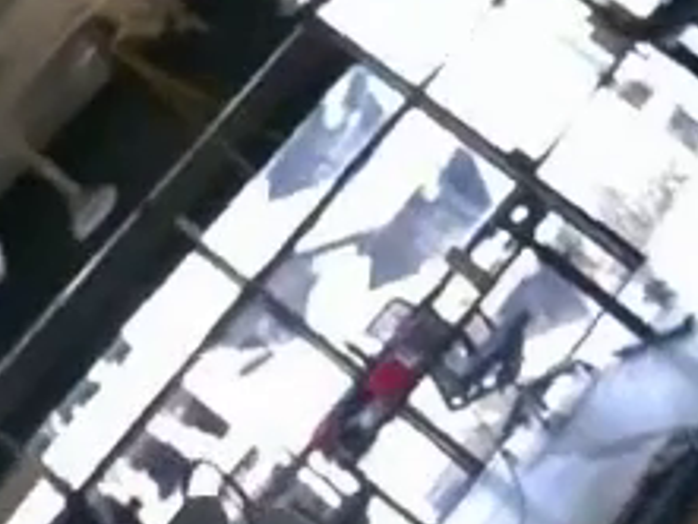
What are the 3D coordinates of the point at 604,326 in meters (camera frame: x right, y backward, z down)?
(1.080, -4.717, 0.294)

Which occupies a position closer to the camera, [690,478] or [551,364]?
[690,478]

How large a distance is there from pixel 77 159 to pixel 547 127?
221.9 centimetres

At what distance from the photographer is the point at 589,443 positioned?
4.177 m

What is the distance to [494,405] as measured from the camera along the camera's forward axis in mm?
4683

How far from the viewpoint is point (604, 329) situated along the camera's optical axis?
472.5 cm

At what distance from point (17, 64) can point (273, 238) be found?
1.438 meters

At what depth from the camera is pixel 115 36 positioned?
5023mm

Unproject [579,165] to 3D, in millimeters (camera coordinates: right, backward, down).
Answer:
(988, -4873, -412)

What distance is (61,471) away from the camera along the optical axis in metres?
4.769

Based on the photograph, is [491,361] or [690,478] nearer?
[690,478]

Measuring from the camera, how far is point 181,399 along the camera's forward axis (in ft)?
15.818

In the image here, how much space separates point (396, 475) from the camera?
15.353ft

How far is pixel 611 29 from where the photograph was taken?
4355mm

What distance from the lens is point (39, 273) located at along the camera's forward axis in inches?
192.36

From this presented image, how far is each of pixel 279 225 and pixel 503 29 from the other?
133.4 centimetres

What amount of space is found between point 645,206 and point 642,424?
1.259 meters

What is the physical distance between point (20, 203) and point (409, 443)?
7.282 feet

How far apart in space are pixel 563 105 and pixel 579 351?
1110mm

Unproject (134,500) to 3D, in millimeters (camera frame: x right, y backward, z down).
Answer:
(-1019, -4724, 1131)
